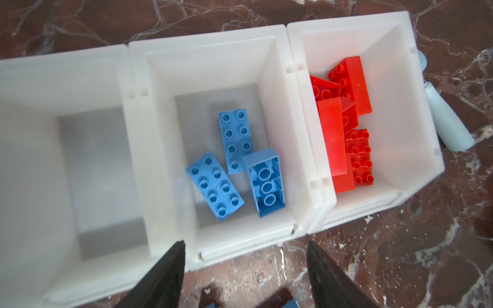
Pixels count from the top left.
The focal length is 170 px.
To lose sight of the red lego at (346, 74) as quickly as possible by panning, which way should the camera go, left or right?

left

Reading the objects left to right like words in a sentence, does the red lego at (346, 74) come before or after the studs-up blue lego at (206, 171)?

after

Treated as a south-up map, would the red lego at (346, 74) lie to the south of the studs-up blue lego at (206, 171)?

yes

